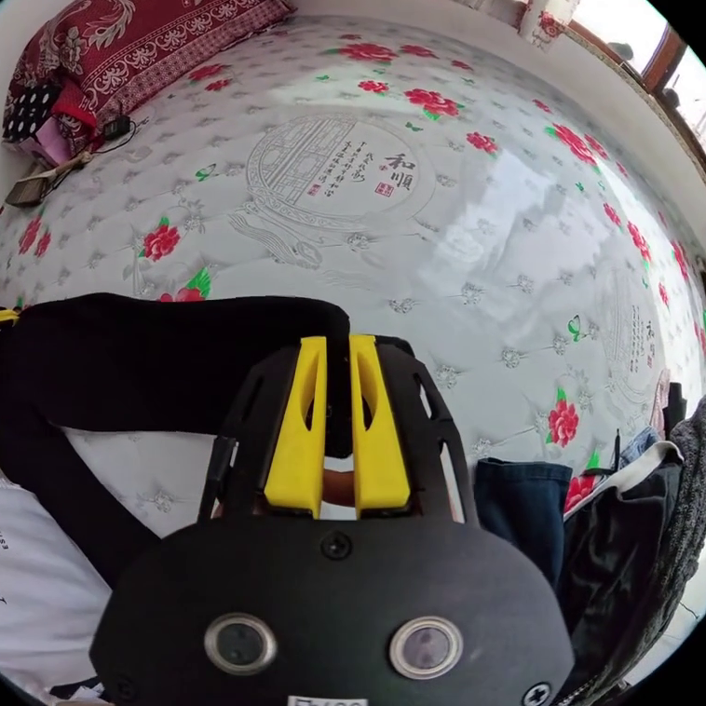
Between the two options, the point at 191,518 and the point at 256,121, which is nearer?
the point at 191,518

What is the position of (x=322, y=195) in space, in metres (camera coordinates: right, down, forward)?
(-0.056, -0.318, 0.467)

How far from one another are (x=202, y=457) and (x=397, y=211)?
0.58m

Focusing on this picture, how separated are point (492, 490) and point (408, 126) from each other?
2.748 ft

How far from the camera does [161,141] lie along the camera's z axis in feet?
1.57

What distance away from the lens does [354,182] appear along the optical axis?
0.48 meters

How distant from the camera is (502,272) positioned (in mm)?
464

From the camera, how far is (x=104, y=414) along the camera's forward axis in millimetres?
353

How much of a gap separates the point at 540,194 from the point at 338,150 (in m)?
0.54

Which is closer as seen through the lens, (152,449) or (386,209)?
(152,449)

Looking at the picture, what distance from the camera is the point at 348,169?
484 millimetres

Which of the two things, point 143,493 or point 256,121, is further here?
point 256,121

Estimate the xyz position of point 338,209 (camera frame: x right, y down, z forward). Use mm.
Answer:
(-24, -280, 463)

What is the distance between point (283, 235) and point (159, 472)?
1.624ft

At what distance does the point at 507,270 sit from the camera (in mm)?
465

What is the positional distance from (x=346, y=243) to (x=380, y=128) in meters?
0.38

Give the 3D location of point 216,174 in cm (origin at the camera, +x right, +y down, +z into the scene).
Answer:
(-30.8, -41.3, 46.4)

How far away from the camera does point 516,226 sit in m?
0.49

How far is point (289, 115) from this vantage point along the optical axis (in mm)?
511

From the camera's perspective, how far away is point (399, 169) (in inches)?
19.42

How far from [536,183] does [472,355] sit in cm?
55.5
